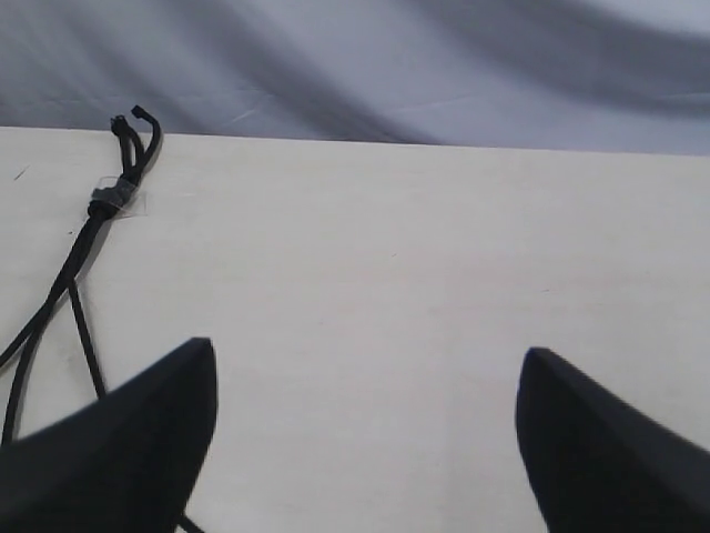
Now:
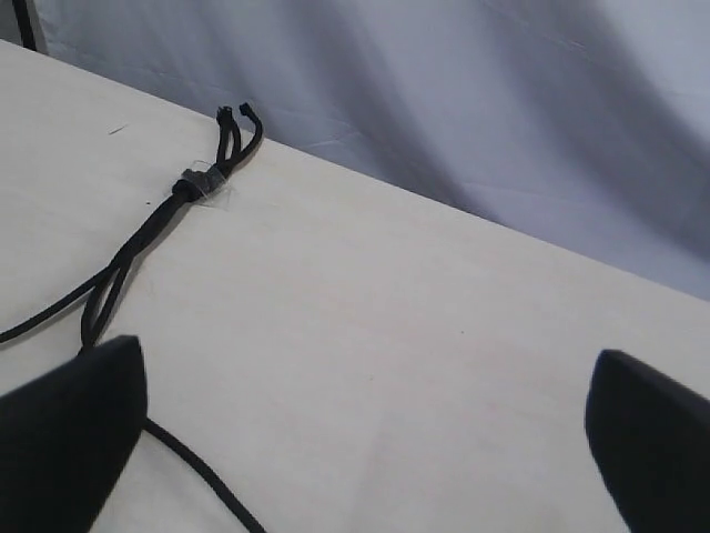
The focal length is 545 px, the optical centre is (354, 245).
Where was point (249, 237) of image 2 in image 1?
[174, 232]
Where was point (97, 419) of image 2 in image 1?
on the gripper
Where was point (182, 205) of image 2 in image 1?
[102, 224]
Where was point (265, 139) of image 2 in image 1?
[166, 135]
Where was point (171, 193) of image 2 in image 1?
[88, 216]
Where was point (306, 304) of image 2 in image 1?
[244, 276]
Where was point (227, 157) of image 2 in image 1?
[133, 164]
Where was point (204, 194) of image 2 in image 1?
[120, 207]
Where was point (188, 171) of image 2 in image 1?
[96, 191]
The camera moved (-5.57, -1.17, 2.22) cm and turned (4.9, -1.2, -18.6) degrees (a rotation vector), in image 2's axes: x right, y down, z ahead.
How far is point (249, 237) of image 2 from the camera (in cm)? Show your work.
Match in image 1: (174, 232)
Lens distortion: small
Corrected for the turn = (174, 232) rotated by (-4.9, 1.2, 18.6) degrees = (193, 223)
Shift in x = 193 − 249 = -56 px
Pixels from centre = 193 − 354 = -161 px
Depth = (focal length × move right − pixels from centre × move ahead) ÷ shift = (545 × (-5.57) − (-161) × 2.22) ÷ (-56) = (-3035.65 − (-357.42)) ÷ (-56) = -2678.23 ÷ (-56) = 47.8 cm
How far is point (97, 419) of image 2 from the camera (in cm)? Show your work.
Match in image 1: it moves with the camera, so can't triangulate
Estimated depth ≈ 10.1 cm
